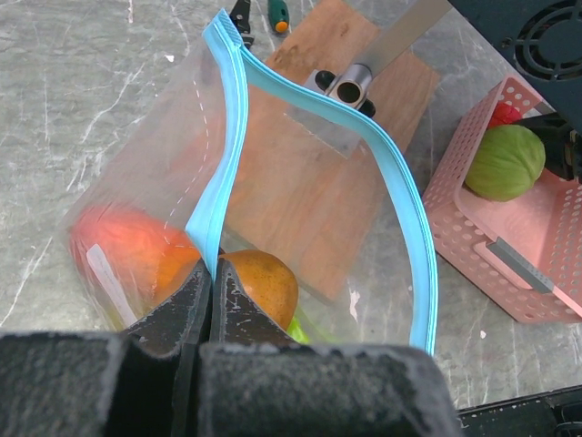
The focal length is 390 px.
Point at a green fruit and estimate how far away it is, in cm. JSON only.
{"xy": [509, 159], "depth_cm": 47.7}
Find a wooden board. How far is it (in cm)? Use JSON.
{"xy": [308, 193], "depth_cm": 44.8}
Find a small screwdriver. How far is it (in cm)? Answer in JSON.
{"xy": [279, 27], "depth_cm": 53.4}
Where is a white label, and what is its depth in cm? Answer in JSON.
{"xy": [95, 255], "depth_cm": 33.8}
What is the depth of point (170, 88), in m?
0.458
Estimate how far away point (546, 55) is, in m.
0.181
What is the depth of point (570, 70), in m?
0.180
